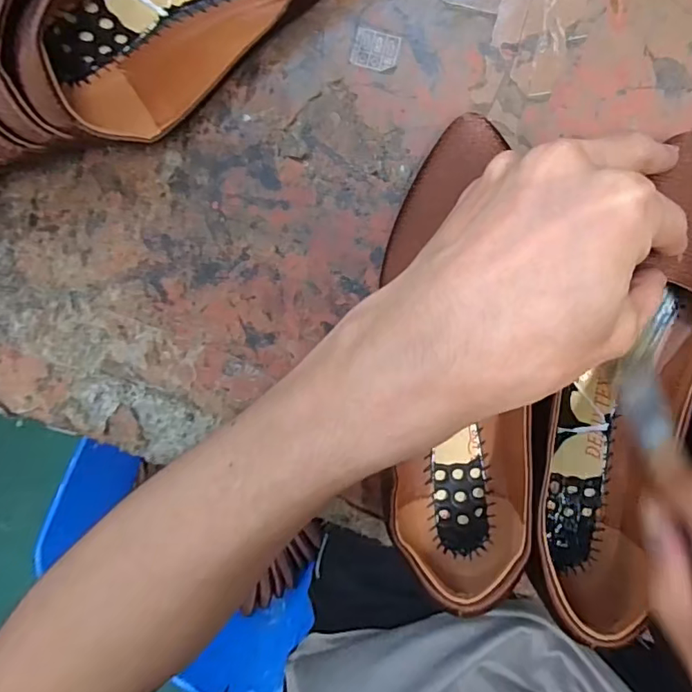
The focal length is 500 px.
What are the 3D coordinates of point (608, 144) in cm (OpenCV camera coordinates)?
(9.5, -7.2, 15.9)

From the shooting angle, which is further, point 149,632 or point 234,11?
point 234,11

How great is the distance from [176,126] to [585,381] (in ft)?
0.900

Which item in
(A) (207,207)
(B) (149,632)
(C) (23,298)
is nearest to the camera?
(B) (149,632)

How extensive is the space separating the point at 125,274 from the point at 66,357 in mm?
65

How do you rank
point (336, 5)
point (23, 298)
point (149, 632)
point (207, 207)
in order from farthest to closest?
1. point (23, 298)
2. point (207, 207)
3. point (336, 5)
4. point (149, 632)

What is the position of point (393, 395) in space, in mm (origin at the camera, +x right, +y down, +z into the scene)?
(16, 14, 162)

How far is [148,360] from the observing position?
13.18 inches

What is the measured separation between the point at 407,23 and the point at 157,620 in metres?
0.299

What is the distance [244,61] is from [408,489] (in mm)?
262

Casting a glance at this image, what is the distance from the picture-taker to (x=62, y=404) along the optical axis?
0.354 meters

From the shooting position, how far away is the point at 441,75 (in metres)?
0.256

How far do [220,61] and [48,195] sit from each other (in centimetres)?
13.8

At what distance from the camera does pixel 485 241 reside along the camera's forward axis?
0.516ft

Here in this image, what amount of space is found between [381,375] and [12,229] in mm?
290

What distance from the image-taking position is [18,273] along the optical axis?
1.132 ft

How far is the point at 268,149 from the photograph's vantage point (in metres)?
0.289

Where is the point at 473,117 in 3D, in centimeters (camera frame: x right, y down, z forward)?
(6.8, -12.2, 24.4)

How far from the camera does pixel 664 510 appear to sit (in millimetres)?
188

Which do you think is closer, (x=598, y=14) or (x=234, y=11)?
(x=598, y=14)

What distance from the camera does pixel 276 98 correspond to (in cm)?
28.3

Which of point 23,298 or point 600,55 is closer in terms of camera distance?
point 600,55

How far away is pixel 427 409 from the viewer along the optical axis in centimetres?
16.0
